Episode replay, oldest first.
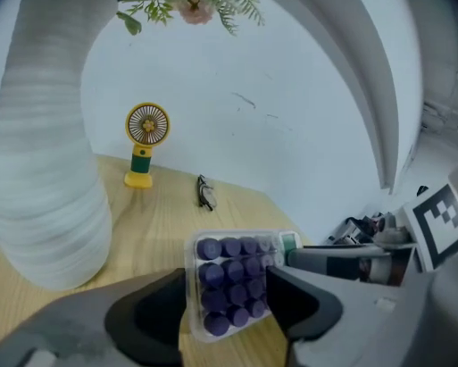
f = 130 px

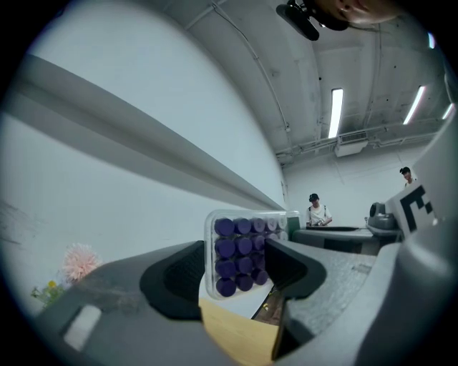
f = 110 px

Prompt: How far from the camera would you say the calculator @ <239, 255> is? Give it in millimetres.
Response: 90 mm

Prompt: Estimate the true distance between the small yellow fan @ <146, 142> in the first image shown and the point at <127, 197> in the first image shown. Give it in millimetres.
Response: 98 mm

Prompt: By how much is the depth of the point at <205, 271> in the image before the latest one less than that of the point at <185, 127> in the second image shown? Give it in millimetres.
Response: 332 mm

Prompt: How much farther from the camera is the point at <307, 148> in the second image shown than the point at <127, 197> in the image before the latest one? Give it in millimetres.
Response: 2365 mm

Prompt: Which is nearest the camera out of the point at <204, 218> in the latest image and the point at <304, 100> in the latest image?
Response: The point at <204, 218> in the latest image

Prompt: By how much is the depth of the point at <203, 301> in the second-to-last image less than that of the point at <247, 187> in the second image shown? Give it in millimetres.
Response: 880 mm

